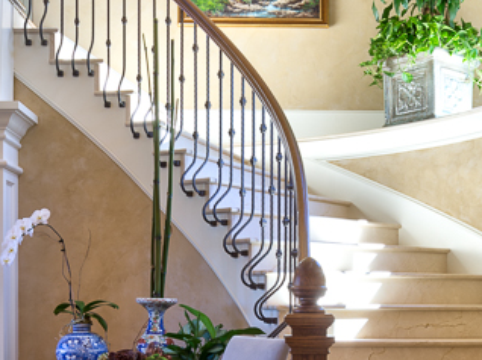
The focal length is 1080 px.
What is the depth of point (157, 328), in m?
4.613
